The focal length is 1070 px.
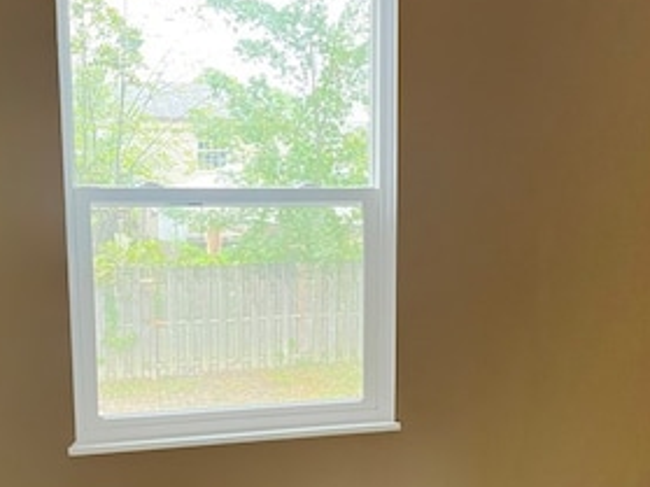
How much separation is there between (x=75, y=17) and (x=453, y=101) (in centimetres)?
106

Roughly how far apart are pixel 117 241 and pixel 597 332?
1501 millimetres

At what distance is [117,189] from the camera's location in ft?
9.62

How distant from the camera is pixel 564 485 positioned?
11.0 ft

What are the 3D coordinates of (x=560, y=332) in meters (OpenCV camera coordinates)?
(0.74, 0.28, 3.30)

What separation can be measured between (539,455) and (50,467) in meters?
1.48

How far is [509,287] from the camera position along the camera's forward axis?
3239mm

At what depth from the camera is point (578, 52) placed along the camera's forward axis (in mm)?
3239

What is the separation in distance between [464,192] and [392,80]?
390mm

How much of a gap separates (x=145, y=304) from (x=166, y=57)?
2.20 ft

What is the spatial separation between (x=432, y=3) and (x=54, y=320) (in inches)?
54.0

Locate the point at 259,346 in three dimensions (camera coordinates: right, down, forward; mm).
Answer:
(-187, 297, 3086)

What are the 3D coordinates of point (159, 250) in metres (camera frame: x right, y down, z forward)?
(-0.45, 0.02, 2.98)

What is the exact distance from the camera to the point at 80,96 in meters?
2.91

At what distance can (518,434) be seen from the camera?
3.29 meters

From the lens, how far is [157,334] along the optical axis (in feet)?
9.84

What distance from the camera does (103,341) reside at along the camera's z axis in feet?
9.72

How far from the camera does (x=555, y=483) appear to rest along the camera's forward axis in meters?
3.34
